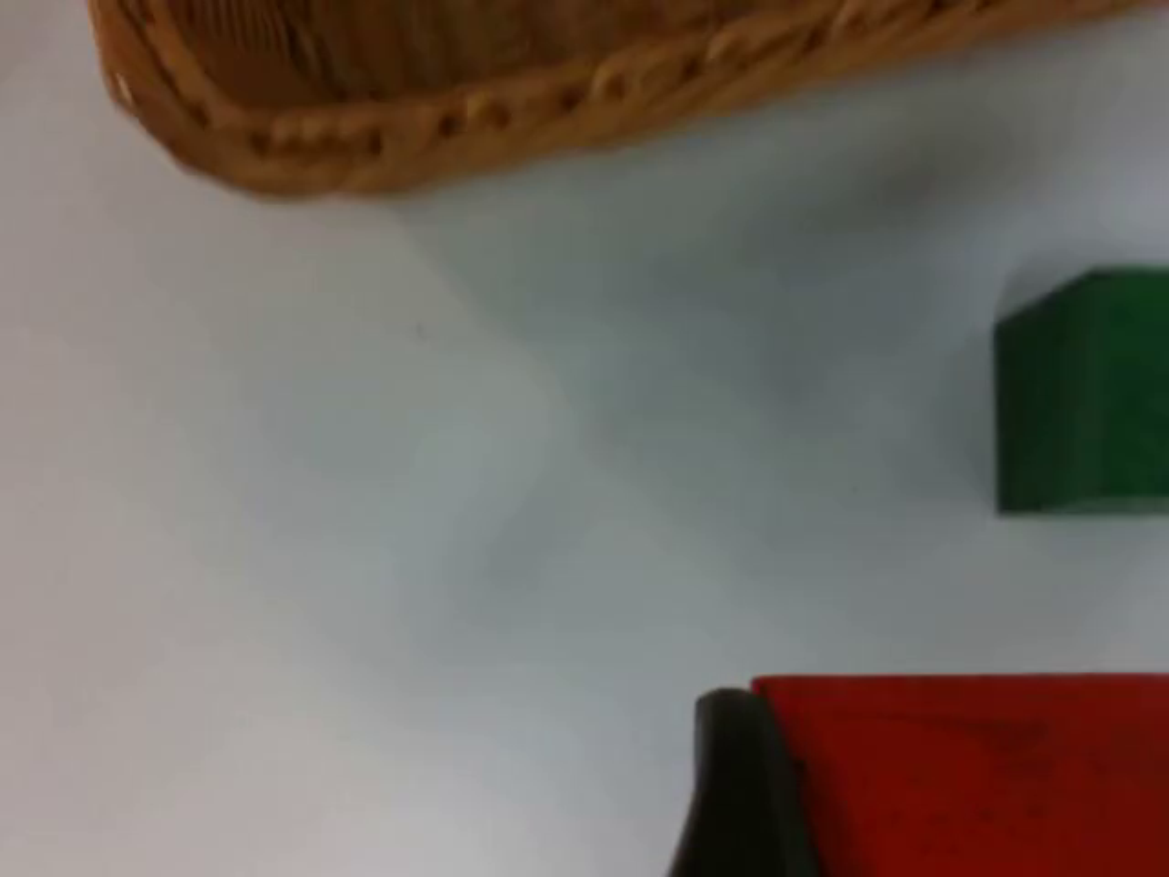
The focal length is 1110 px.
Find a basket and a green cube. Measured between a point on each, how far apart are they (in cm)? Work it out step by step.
Basket: pixel (274, 95), depth ≈ 23.4 cm
Green cube: pixel (1082, 357), depth ≈ 23.9 cm
Gap across the image ≈ 17.9 cm
Depth gap = 23.9 - 23.4 = 0.5 cm
Straight-line distance = sqrt(gap across the image^2 + depth gap^2) = sqrt(17.9^2 + 0.5^2) = 17.9 cm
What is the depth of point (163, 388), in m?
0.270
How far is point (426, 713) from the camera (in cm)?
26.5
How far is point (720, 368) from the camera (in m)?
0.279
